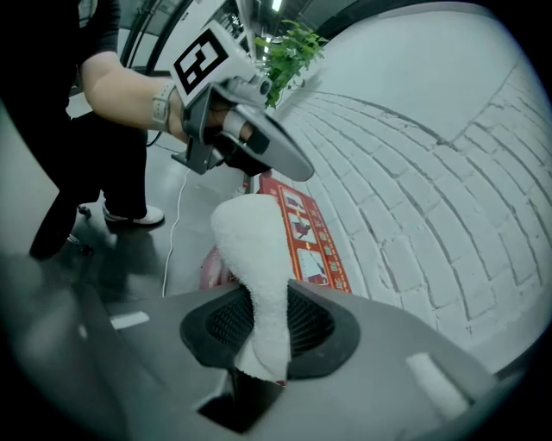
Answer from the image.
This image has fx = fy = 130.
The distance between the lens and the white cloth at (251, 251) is 0.09 m.
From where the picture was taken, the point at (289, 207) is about 0.27 m away.
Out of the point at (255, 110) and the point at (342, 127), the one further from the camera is the point at (342, 127).
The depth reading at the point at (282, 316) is 0.08 m.
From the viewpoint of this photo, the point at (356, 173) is 0.37 m away.
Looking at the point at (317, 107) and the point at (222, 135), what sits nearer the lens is the point at (222, 135).
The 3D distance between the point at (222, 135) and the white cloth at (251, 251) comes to 0.12 m.
